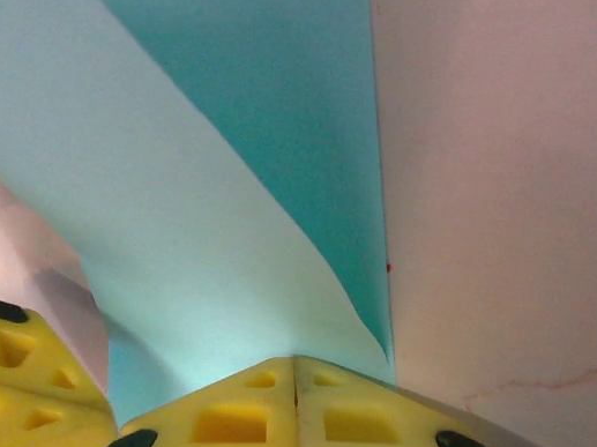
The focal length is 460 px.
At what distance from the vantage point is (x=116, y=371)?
14.8 cm

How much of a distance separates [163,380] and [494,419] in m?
0.10

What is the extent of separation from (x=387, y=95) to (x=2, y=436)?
0.10 meters

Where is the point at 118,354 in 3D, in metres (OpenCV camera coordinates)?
(-0.058, 0.042, 0.144)

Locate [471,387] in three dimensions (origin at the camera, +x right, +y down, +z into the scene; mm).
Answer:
(26, 25, 69)

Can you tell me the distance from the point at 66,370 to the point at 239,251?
5.5 centimetres

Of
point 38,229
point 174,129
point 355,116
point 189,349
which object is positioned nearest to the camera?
point 355,116

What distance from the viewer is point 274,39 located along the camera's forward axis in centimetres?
6.8

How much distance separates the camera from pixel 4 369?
100mm

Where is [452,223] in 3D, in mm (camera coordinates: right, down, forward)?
(21, 0, 62)

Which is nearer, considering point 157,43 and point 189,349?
point 157,43

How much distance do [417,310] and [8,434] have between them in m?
0.08

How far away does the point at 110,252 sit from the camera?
123 mm

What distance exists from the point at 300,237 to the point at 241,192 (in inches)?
0.56

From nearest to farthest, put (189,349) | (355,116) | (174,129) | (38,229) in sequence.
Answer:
1. (355,116)
2. (174,129)
3. (189,349)
4. (38,229)

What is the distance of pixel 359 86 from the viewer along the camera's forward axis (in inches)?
2.47

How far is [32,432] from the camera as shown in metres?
0.09

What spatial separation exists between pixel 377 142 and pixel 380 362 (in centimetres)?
3.8

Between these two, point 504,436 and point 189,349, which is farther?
point 189,349

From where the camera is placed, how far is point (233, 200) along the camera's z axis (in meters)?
0.09

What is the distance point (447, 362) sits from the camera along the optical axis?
0.230 feet

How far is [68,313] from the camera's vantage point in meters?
0.17
